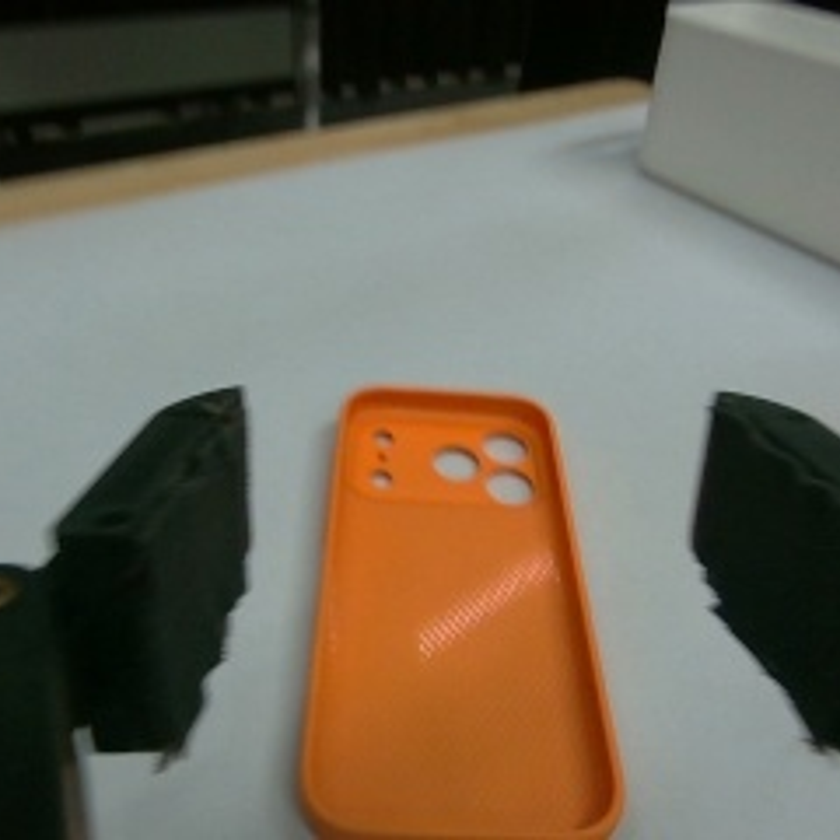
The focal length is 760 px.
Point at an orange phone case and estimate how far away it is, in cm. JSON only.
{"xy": [460, 607], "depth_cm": 22.0}
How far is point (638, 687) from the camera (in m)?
0.206
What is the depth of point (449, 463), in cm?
26.7
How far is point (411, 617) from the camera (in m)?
0.216
